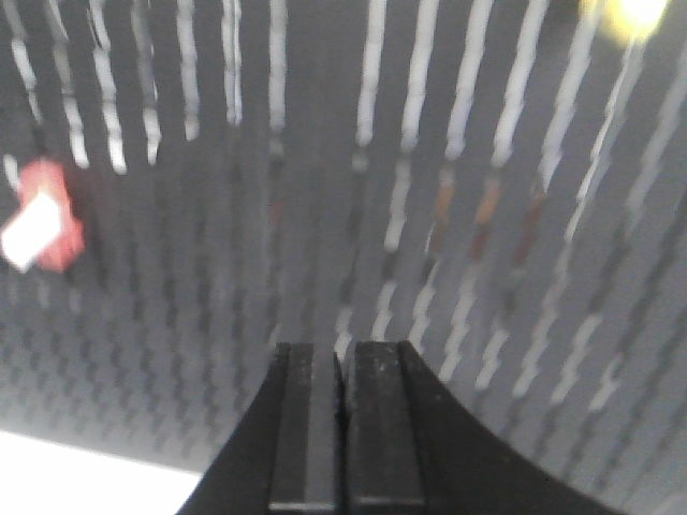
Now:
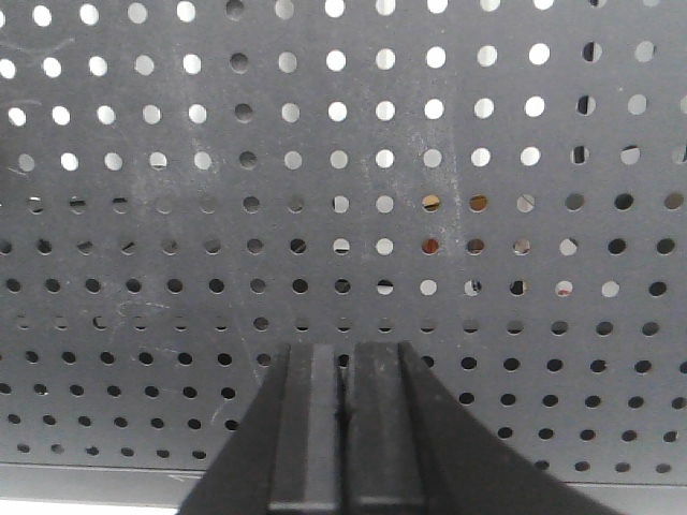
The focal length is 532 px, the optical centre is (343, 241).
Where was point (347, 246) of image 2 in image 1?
hidden
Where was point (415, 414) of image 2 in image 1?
on the gripper
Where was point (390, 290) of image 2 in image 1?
hidden
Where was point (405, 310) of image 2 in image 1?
hidden
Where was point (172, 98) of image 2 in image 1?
[249, 221]
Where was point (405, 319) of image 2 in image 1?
hidden
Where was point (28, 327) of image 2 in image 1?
[115, 353]
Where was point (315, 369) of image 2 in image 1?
on the gripper
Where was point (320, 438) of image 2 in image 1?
on the gripper
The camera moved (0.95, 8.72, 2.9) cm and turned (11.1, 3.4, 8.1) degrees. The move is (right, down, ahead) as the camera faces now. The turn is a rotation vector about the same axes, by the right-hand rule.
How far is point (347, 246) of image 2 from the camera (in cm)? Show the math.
Same point in image 1: hidden, so can't triangulate
Estimated depth ~ 19.1 cm
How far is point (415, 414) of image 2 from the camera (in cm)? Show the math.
Same point in image 1: it moves with the camera, so can't triangulate
Estimated depth ~ 8.4 cm
